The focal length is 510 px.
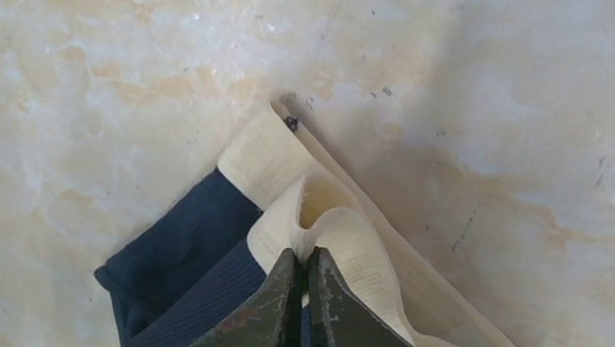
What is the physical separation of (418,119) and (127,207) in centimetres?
14.0

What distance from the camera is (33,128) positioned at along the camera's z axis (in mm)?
240

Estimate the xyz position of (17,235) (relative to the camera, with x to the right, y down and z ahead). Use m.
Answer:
(-0.156, 0.034, 0.276)

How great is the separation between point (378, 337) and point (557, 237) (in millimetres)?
107

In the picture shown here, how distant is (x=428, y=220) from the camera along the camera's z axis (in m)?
0.18

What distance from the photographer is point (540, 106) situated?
15.2cm

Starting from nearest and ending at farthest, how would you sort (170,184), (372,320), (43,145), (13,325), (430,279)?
(372,320), (430,279), (170,184), (43,145), (13,325)

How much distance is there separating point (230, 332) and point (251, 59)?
120mm

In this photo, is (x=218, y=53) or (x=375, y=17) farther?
(x=218, y=53)

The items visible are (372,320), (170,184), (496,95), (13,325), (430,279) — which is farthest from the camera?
(13,325)

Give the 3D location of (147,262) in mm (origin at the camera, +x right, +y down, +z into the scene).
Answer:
(-72, 41, 233)

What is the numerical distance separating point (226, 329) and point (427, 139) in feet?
0.34

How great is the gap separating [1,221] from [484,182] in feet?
0.82

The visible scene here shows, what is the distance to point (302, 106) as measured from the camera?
0.599 ft

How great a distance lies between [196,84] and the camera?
0.645 feet

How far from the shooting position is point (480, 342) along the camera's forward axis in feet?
0.59

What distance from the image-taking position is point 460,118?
0.532ft

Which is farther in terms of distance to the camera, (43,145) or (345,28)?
(43,145)

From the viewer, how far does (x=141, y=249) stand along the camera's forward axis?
23.2 centimetres

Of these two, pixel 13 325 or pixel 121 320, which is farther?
pixel 13 325

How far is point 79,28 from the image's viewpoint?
209mm

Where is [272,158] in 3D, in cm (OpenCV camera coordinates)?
(-1.2, -0.5, 18.5)

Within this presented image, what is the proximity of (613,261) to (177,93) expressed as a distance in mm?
166
